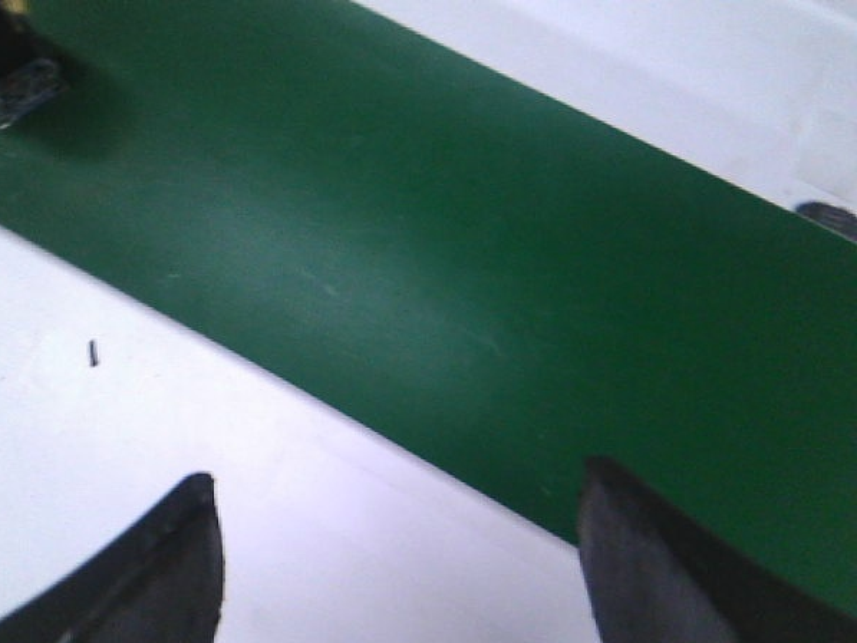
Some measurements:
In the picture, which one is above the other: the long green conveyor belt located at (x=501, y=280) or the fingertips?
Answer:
the long green conveyor belt located at (x=501, y=280)
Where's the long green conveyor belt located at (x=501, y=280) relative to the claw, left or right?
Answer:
right
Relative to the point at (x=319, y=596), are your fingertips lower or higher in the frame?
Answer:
higher
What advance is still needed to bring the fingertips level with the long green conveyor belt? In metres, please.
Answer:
0.159 metres
